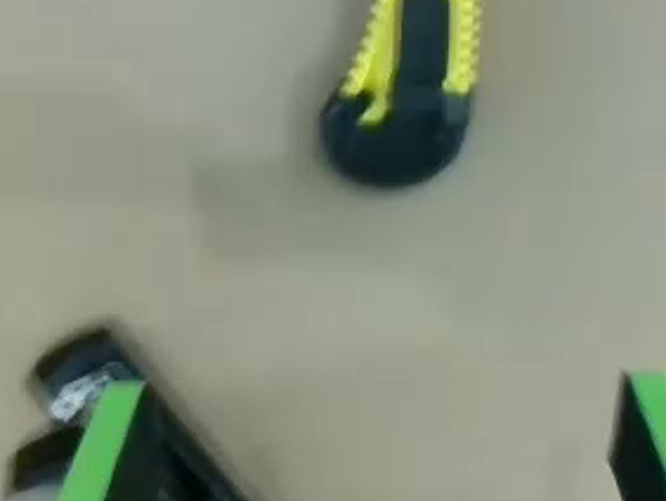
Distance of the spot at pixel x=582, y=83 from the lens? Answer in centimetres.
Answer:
21.5 cm
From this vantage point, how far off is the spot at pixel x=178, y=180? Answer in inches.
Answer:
8.9 in
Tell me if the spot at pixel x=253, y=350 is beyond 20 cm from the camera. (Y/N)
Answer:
Y
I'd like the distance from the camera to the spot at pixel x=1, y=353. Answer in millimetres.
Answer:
250 mm
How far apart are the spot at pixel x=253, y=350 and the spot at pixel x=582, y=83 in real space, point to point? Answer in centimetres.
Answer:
11.9 cm
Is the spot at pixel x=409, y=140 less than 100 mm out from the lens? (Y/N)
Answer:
N
